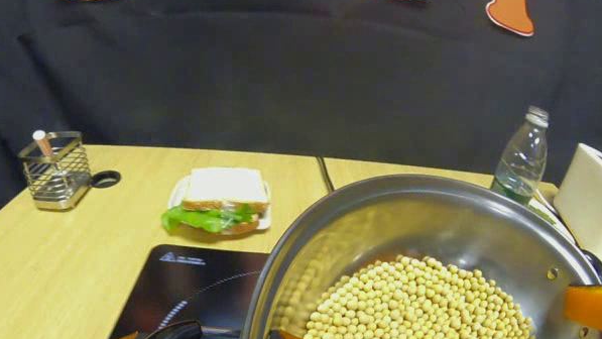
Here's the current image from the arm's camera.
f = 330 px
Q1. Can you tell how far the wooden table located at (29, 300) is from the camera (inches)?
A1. Approximately 9.3 inches.

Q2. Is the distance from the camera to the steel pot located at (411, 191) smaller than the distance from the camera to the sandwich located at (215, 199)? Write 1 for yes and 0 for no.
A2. 1

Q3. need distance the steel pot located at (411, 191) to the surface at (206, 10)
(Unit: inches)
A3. Approximately 21.0 inches.

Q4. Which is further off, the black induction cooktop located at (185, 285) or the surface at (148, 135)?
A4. The surface at (148, 135).

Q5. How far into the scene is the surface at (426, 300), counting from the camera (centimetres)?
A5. Approximately 20.5 centimetres.

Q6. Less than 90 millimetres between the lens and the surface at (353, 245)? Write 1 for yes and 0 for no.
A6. 0

